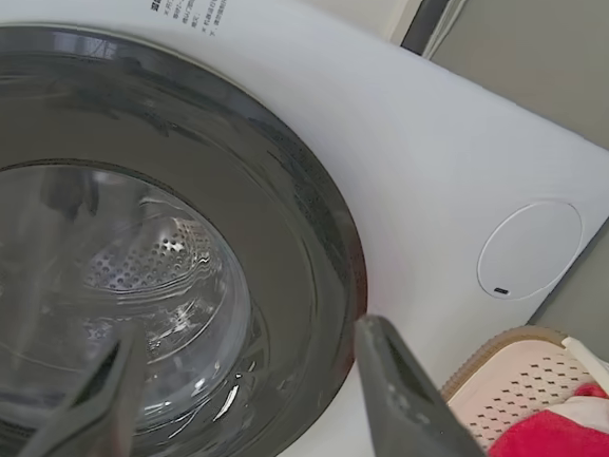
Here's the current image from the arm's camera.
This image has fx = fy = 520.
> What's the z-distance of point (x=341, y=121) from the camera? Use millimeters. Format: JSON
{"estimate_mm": 464}
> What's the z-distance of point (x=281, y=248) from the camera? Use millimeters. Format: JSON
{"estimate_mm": 458}
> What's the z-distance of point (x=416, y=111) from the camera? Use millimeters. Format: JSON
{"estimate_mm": 482}
